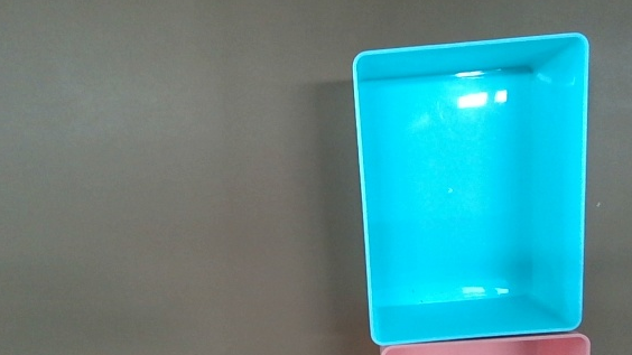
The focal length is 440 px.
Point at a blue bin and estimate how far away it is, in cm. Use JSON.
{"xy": [473, 128], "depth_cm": 55.3}
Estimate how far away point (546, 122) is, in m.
0.520
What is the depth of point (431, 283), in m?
0.588
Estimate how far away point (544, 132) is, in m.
0.527
